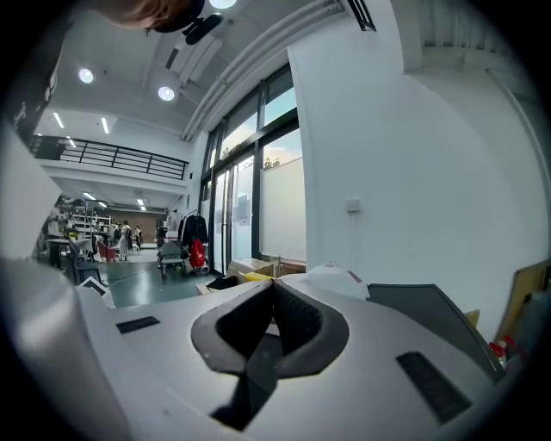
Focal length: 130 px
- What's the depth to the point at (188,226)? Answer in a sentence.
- In camera coordinates, the point at (188,226) has a depth of 99.6 inches.
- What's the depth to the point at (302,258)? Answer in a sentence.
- In camera coordinates, the point at (302,258) has a depth of 55.7 inches.
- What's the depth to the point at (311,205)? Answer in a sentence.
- In camera coordinates, the point at (311,205) has a depth of 40.9 inches.
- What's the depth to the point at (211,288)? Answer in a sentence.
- In camera coordinates, the point at (211,288) has a depth of 45.1 inches.
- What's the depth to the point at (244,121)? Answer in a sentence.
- In camera coordinates, the point at (244,121) has a depth of 102.6 inches.
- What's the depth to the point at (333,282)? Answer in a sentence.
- In camera coordinates, the point at (333,282) has a depth of 13.1 inches.
